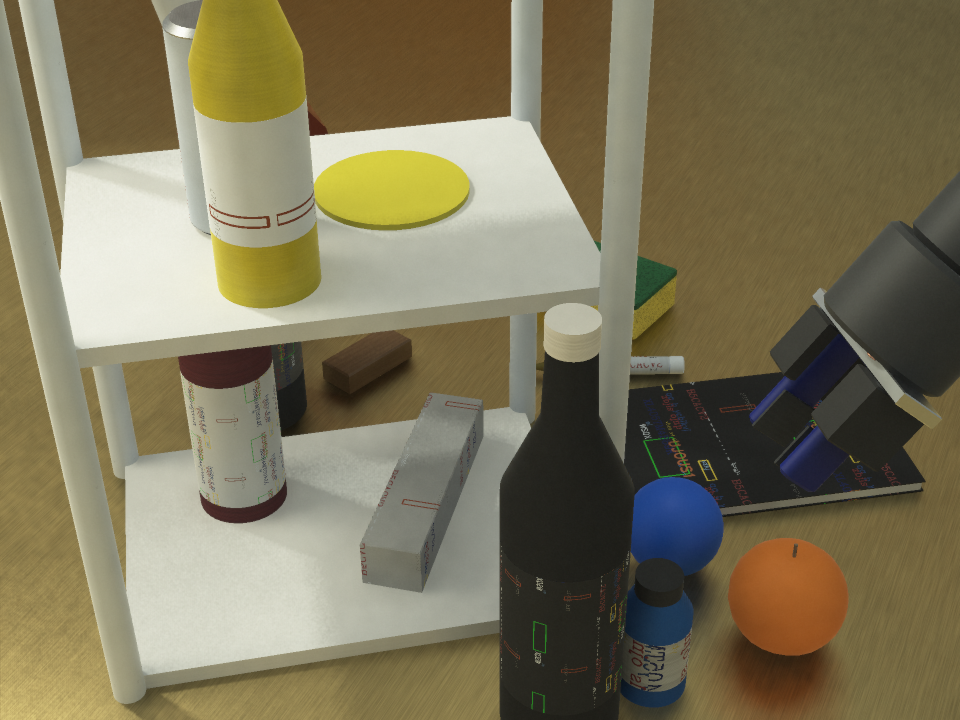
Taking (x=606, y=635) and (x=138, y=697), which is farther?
(x=138, y=697)

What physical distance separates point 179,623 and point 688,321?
0.54m

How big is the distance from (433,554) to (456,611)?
0.05 m

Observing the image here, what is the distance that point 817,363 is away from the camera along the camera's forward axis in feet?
2.01

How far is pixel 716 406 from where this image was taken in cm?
115.8

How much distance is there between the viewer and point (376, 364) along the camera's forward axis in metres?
1.20

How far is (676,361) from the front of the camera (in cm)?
120.3

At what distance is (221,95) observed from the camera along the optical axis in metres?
0.73

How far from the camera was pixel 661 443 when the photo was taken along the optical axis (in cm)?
112.0

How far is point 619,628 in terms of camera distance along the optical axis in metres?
0.84

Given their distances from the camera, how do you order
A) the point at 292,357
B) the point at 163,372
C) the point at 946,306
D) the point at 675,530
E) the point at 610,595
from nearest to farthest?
1. the point at 946,306
2. the point at 610,595
3. the point at 675,530
4. the point at 292,357
5. the point at 163,372

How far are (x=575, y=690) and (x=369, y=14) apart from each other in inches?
48.32

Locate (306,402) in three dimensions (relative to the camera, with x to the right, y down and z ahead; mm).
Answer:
(-143, 35, 1177)

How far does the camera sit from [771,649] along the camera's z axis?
929mm

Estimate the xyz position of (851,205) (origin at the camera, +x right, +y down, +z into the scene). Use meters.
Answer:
(0.376, -0.156, 1.447)

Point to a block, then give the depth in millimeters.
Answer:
(366,360), 1197 millimeters

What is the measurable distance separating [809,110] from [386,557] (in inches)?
35.12

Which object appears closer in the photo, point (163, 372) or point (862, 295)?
point (862, 295)
